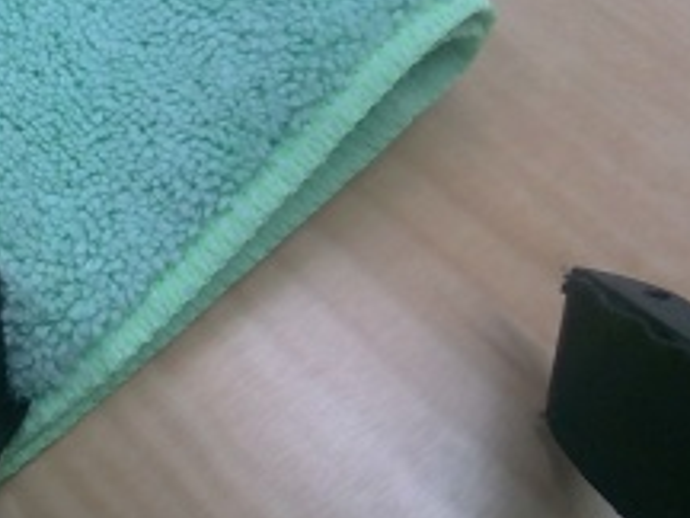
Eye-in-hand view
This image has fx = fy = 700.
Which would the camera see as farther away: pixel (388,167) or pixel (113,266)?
pixel (388,167)

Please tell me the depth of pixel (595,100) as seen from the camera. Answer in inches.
5.4

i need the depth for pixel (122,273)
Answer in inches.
3.4

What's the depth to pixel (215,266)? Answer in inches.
3.6

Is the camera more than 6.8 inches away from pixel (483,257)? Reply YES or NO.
NO

